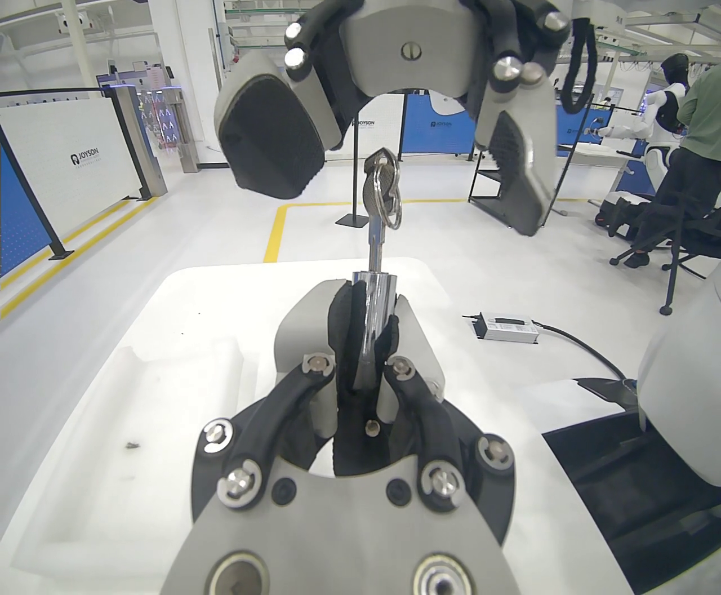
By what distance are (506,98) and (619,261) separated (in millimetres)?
2796

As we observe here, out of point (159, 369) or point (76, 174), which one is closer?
point (159, 369)

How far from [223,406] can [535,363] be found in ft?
4.445

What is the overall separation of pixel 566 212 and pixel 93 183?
4.736m

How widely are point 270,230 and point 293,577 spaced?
2527 millimetres

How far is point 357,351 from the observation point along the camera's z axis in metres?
0.108

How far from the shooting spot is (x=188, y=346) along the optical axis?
431mm

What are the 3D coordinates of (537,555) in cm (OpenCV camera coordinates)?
(17.7, 23.3, 22.4)

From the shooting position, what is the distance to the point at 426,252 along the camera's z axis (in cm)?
209.7

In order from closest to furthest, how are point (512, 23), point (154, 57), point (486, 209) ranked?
point (512, 23), point (486, 209), point (154, 57)

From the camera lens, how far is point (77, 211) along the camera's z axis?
7.376 ft

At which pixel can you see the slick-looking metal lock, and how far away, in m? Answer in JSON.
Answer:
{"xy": [375, 284], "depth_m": 0.110}

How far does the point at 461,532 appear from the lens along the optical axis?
0.050 meters

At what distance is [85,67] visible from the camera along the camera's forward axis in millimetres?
3395

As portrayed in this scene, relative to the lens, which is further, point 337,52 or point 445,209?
point 445,209

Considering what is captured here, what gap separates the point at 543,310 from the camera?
1.523 metres

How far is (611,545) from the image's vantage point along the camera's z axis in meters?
0.445

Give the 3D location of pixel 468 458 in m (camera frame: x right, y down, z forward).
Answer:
(0.033, 0.042, 0.070)
